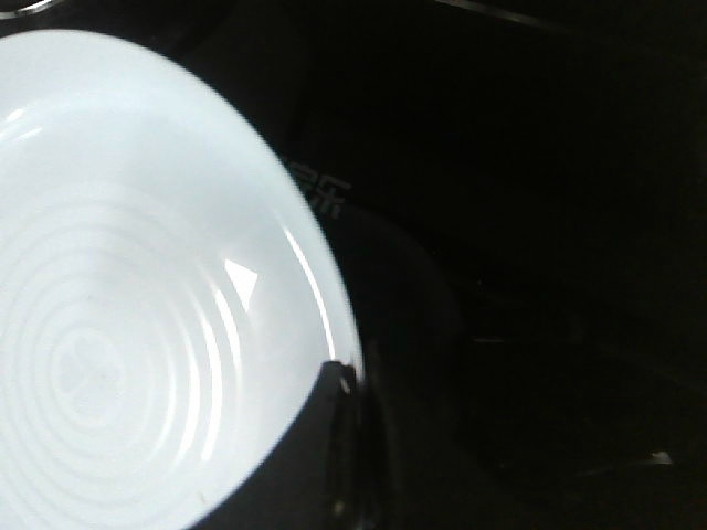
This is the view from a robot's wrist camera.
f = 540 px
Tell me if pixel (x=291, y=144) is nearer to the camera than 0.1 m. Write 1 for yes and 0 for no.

0

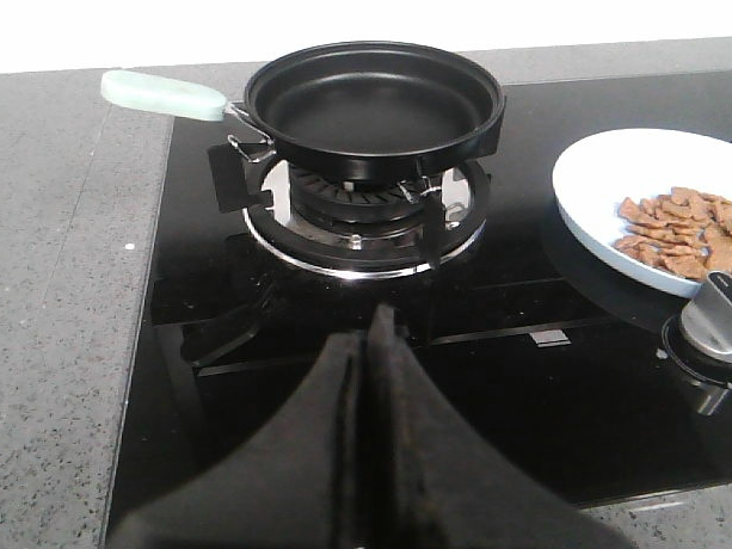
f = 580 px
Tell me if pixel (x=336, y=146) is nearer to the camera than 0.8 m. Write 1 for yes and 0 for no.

1

